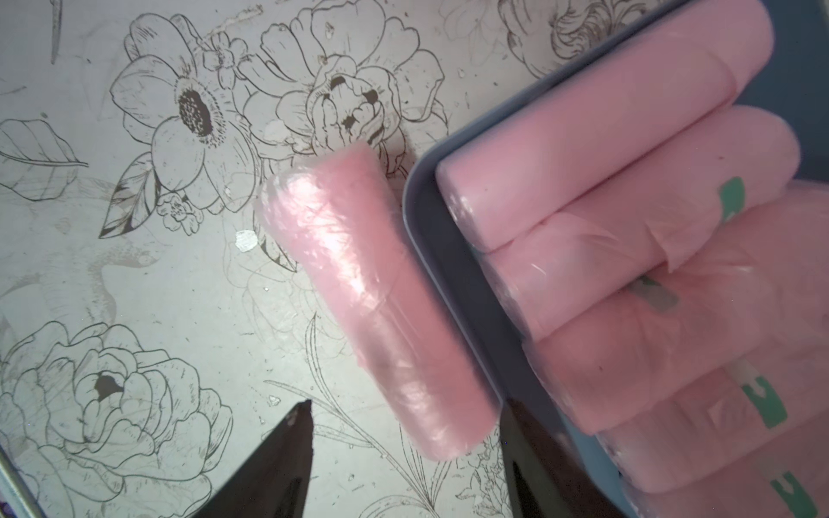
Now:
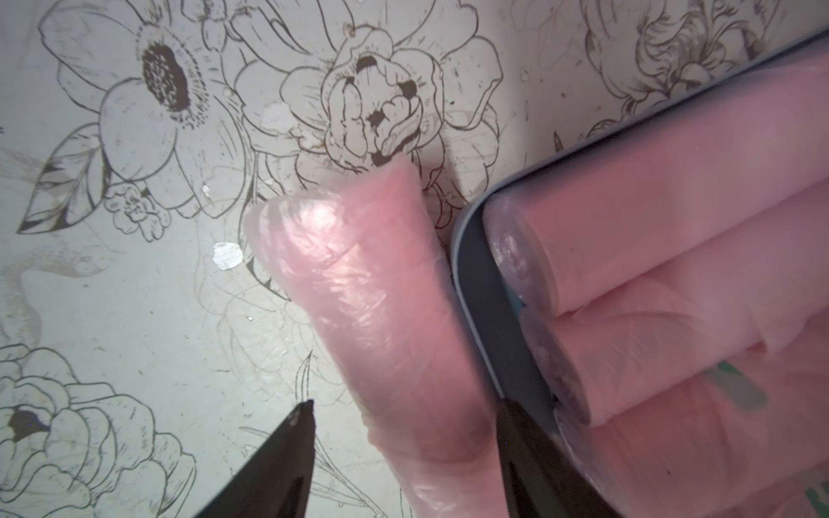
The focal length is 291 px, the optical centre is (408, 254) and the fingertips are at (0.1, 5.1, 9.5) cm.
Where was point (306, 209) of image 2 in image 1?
[291, 181]
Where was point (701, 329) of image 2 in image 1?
[612, 247]
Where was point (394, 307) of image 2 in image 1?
[359, 247]
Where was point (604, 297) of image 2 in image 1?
[531, 231]
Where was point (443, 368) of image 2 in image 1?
[402, 293]
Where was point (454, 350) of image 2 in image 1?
[411, 280]
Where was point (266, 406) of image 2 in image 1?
[284, 362]
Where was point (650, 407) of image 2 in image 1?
[585, 319]
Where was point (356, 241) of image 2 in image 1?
[327, 200]
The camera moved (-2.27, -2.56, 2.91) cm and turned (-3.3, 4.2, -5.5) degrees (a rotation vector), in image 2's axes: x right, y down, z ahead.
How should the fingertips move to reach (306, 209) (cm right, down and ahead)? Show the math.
In image 1: (291, 181)
Lens distortion: small
Without the rotation = (291, 181) rotated by (3.3, -4.2, 5.5) degrees = (272, 148)
Disparity in y = 148 - 209 = -61 px
Pixels from centre = 148 - 254 = -106 px
Depth = (focal length · move down - pixels from centre · move ahead) / disparity = (291 · (-2.56) - (-106) · 2.91) / (-61) = (-744.96 - (-308.46)) / (-61) = -436.5 / (-61) = 7.2 cm
Right of the camera = (x - centre x) · depth / focal length = (306 - 408) · 7.2 / 291 = -2.5 cm
Down from the camera = (y - centre y) · depth / focal length = (209 - 254) · 7.2 / 291 = -1.1 cm
Offset = (right, down, depth) - fingertips = (-2.5, -1.1, 7.2) - (0.1, 5.1, 9.5) = (-2.6, -6.2, -2.3) cm
If I closed now, would that point be between the fingertips? no
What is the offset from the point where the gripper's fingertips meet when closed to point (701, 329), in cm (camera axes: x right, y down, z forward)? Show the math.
In image 1: (612, 247)
Lens distortion: small
Without the rotation = (612, 247) rotated by (3.3, -4.2, 5.5) degrees = (582, 249)
Disparity in x = 582 - 701 = -119 px
Pixels from centre = 582 - 408 = 174 px
Depth = (focal length · move right - pixels from centre · move ahead) / disparity = (291 · (-2.27) - 174 · 2.91) / (-119) = (-660.57 - 506.34) / (-119) = -1166.91 / (-119) = 9.8 cm
Right of the camera = (x - centre x) · depth / focal length = (701 - 408) · 9.8 / 291 = 9.9 cm
Down from the camera = (y - centre y) · depth / focal length = (329 - 254) · 9.8 / 291 = 2.5 cm
Offset = (right, down, depth) - fingertips = (9.9, 2.5, 9.8) - (0.1, 5.1, 9.5) = (9.8, -2.6, 0.3) cm
If I closed now, would that point be between the fingertips? no
